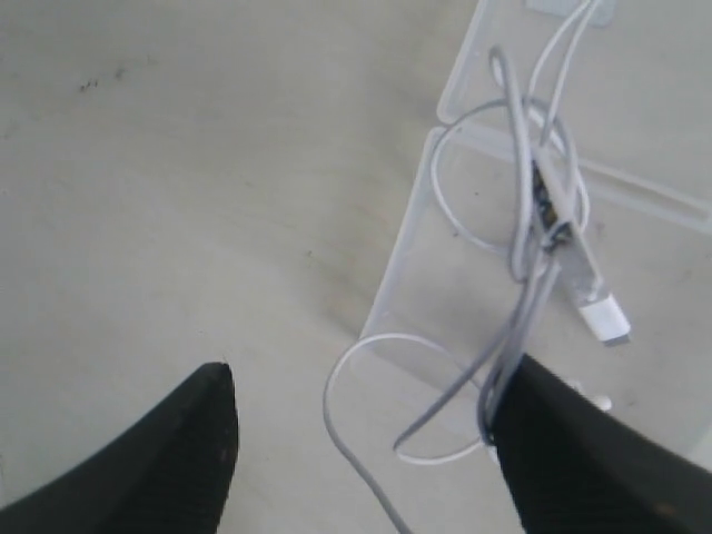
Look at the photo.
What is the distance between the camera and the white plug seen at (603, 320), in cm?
I'd estimate 17.1 cm.
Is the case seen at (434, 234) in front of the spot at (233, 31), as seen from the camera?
Yes.
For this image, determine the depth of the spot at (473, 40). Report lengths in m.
Maybe 0.176 m.
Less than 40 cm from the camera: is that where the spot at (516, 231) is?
Yes.
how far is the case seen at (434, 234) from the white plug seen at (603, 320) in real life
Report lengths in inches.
2.4 in or so.
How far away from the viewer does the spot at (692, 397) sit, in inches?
I'd estimate 6.4 in.
